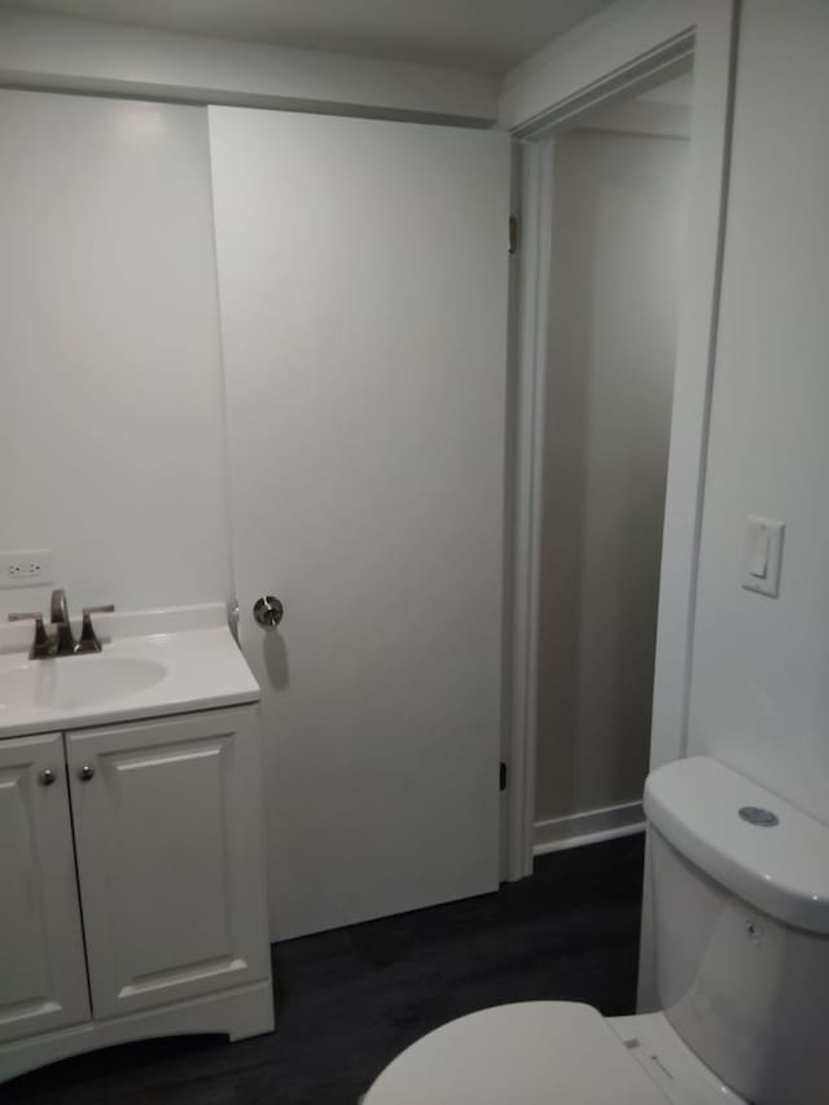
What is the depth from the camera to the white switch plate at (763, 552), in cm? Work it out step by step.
Edge pixels: (766, 518), (759, 594)
Physical size parallel to the image plane ≈ 12.4 cm
Apparent size = √((766 − 759)² + (594 − 518)²) = 76 px
Focal length ≈ 790 px
Depth = focal length × physical size / apparent size = 790 × 12.4 / 76 = 128.9 cm
